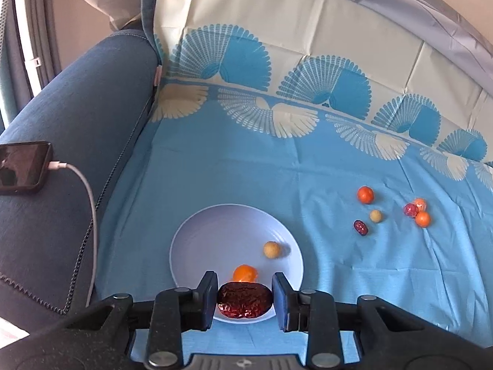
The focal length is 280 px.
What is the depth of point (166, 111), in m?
0.611
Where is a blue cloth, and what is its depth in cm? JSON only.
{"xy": [254, 170], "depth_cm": 54.3}
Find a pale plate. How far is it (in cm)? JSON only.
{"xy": [213, 234], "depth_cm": 42.6}
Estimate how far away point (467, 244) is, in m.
0.519
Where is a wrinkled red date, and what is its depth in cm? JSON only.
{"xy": [244, 300], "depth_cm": 13.5}
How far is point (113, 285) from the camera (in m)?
0.334
